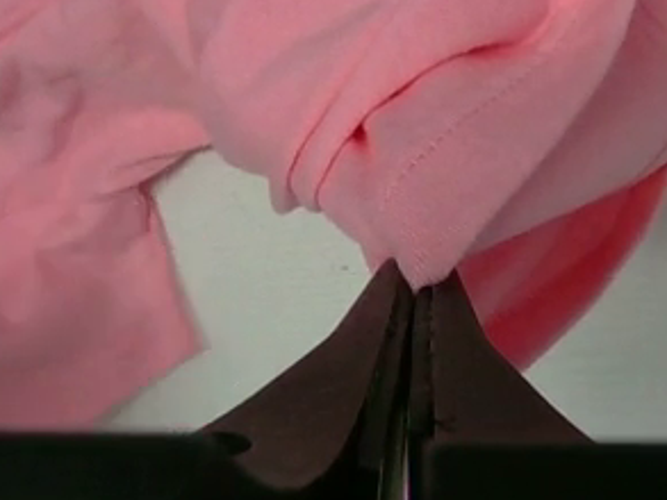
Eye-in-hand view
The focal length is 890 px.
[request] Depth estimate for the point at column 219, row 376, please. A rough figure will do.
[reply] 394 millimeters.
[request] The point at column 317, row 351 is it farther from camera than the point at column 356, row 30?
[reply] no
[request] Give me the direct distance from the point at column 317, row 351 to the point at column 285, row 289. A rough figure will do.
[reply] Just about 267 millimeters.
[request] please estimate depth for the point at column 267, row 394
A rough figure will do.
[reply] Depth: 93 millimeters.
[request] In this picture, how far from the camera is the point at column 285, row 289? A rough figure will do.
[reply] Roughly 371 millimeters.
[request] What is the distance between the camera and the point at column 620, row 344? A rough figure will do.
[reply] Roughly 330 millimeters.
